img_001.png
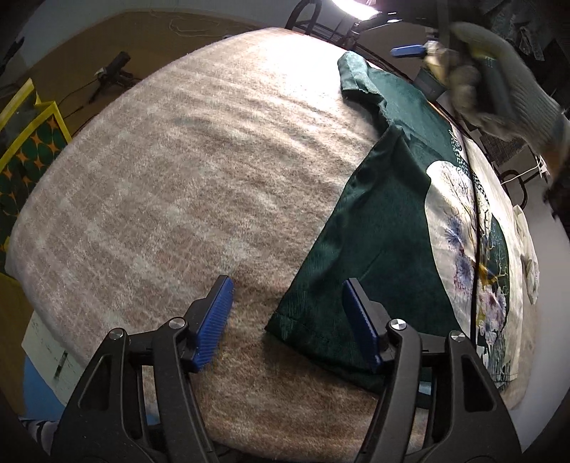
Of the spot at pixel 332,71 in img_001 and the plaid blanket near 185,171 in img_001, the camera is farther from the spot at pixel 332,71 in img_001.
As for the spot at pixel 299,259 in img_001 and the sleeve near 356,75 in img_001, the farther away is the sleeve near 356,75 in img_001.
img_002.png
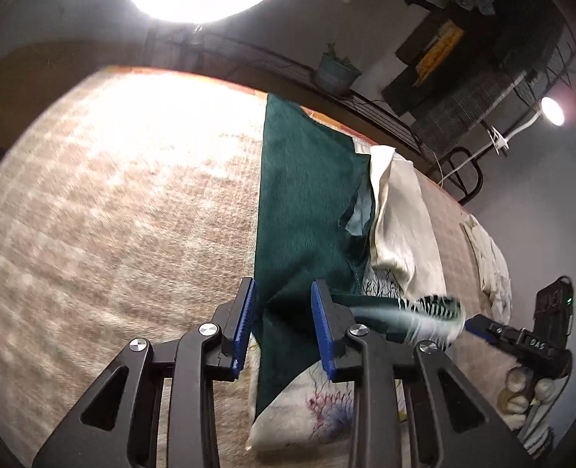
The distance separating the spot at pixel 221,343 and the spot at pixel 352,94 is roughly 98.8 cm.
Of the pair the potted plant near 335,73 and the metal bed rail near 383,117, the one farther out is the metal bed rail.
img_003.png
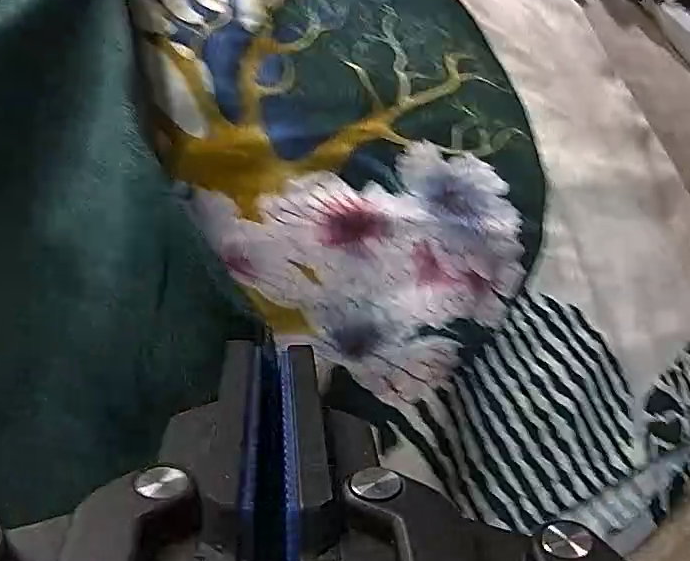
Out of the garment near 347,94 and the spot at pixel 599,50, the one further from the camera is the spot at pixel 599,50.
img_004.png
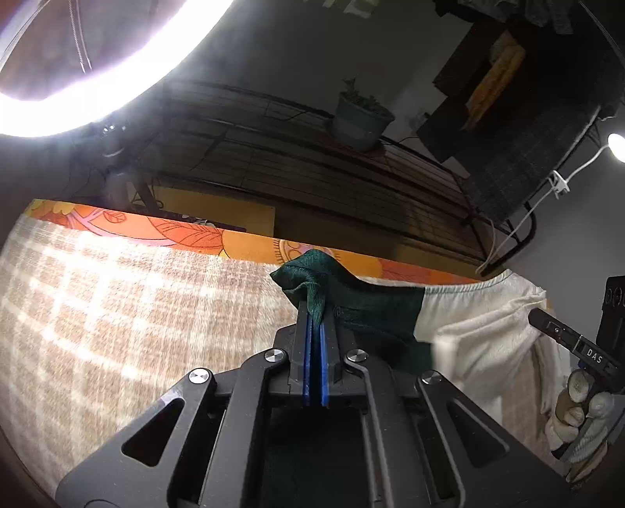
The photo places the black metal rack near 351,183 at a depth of 89.1 cm.
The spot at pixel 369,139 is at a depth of 54.5 cm.
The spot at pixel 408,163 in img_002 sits 40.2 cm from the camera.
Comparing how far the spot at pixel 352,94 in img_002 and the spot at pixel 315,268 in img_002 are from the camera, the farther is the spot at pixel 352,94 in img_002.
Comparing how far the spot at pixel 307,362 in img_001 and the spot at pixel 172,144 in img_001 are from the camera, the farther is the spot at pixel 172,144 in img_001.
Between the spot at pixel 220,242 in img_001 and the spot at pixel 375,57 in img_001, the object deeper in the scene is the spot at pixel 375,57 in img_001.
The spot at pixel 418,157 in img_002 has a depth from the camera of 81.9 cm.
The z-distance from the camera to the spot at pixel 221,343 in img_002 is 7.6 cm.
